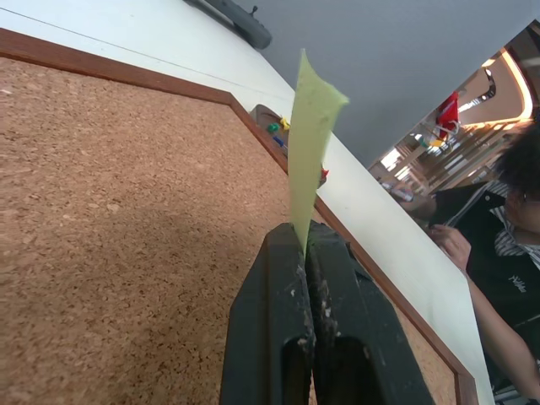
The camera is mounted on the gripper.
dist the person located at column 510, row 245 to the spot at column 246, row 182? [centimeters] 94.3cm
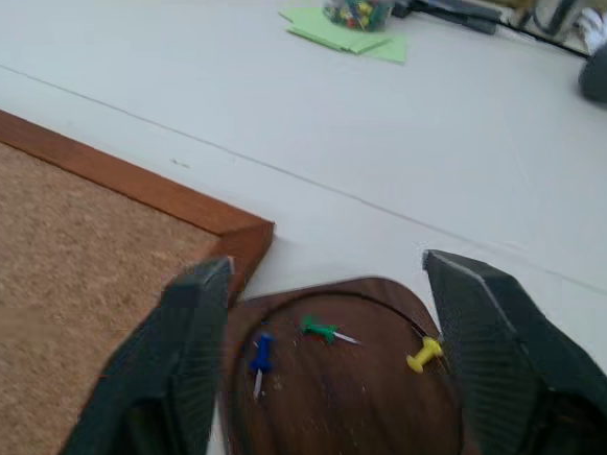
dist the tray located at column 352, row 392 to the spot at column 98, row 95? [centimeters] 22.1cm
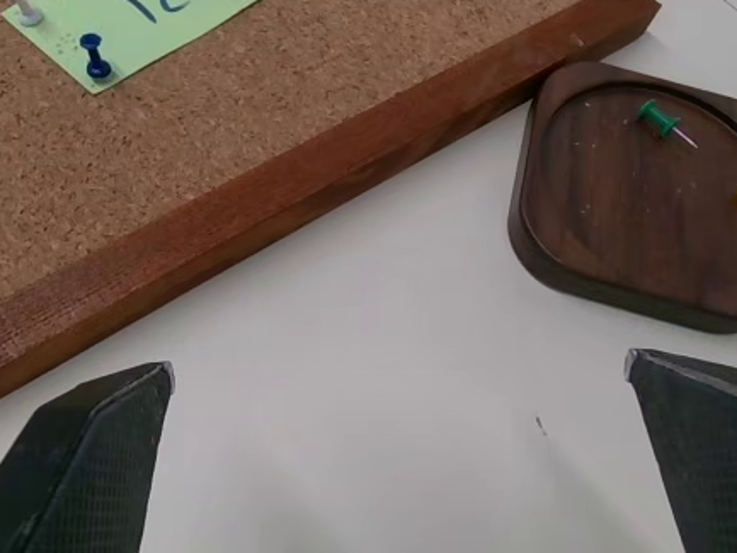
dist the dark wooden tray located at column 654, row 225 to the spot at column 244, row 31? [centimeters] 14.7cm
